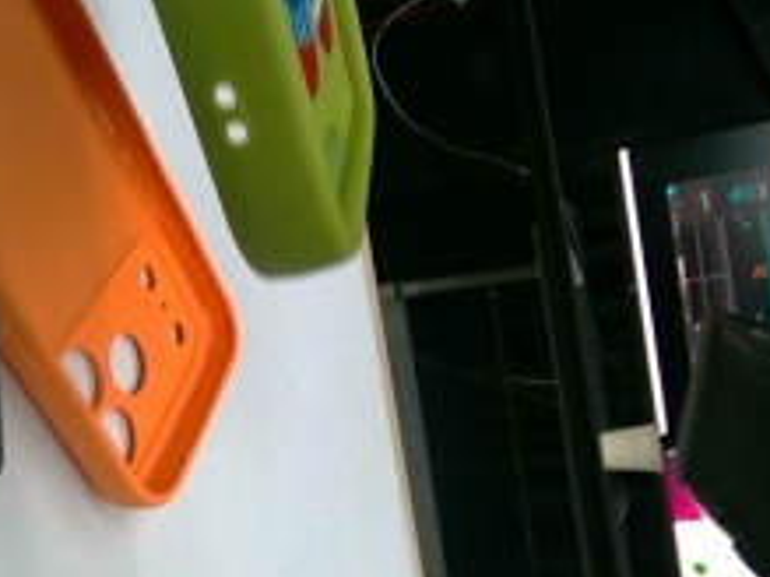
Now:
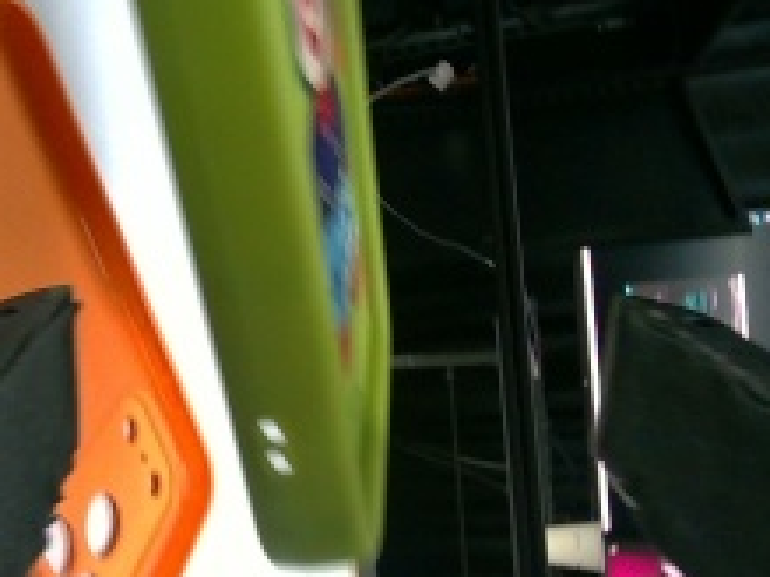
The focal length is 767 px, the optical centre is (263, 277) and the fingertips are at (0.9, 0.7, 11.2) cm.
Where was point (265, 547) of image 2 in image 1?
[241, 250]
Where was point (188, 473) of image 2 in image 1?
[210, 323]
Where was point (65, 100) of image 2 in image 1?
out of view
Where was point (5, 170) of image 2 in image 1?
out of view
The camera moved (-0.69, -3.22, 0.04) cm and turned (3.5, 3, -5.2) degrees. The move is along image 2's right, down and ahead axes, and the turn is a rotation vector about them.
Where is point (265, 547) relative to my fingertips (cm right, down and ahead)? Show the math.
In image 1: (241, 250)
Lens distortion: small
Without the rotation = (241, 250) rotated by (-3.5, -3, 5.2) degrees = (201, 293)
Parallax in y = 293 - 547 = -254 px
Pixels from centre = 293 - 277 = 16 px
Depth = (focal length × move down - pixels from centre × move ahead) / parallax = (767 × (-3.22) - 16 × 0.04) / (-254) = (-2469.74 - 0.64) / (-254) = -2470.38 / (-254) = 9.7 cm
Right of the camera = (x - centre x) × depth / focal length = (265 - 263) × 9.7 / 767 = 0.0 cm
Down from the camera = (y - centre y) × depth / focal length = (547 - 277) × 9.7 / 767 = 3.4 cm
From the fingertips = (right, down, depth) - fingertips = (0.0, 3.4, 9.7) - (0.9, 0.7, 11.2) = (-0.9, 2.7, -1.5) cm
Between the fingers? no
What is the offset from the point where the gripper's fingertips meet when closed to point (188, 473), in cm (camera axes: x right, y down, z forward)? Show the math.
In image 1: (210, 323)
Lens distortion: small
Without the rotation = (210, 323) rotated by (-3.5, -3, 5.2) degrees = (163, 364)
Parallax in y = 364 - 473 = -109 px
Pixels from centre = 364 - 277 = 87 px
Depth = (focal length × move down - pixels from centre × move ahead) / parallax = (767 × (-3.22) - 87 × 0.04) / (-109) = (-2469.74 - 3.48) / (-109) = -2473.22 / (-109) = 22.7 cm
Right of the camera = (x - centre x) × depth / focal length = (188 - 263) × 22.7 / 767 = -2.2 cm
Down from the camera = (y - centre y) × depth / focal length = (473 - 277) × 22.7 / 767 = 5.8 cm
From the fingertips = (right, down, depth) - fingertips = (-2.2, 5.8, 22.7) - (0.9, 0.7, 11.2) = (-3.1, 5.1, 11.5) cm
Between the fingers? no
